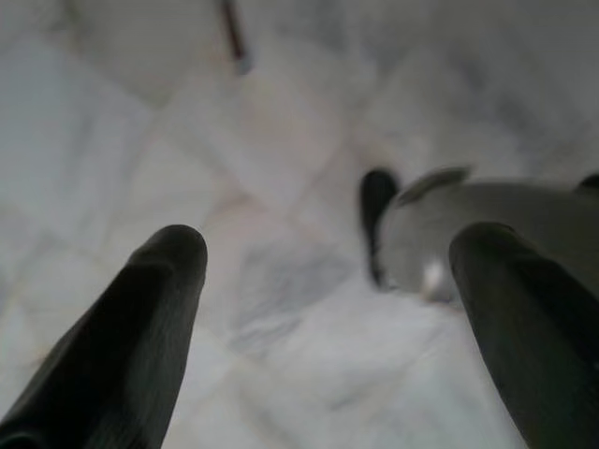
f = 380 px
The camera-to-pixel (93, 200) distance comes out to 63.9 cm.
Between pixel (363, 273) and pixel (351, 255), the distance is 3.5 cm.
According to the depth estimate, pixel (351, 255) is 60.7 cm from the camera.
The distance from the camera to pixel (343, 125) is 58.2 cm.
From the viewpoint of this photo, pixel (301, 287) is 62.1 cm away.
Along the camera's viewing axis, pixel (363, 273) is 60.9 cm out.
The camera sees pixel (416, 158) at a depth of 57.9 cm.
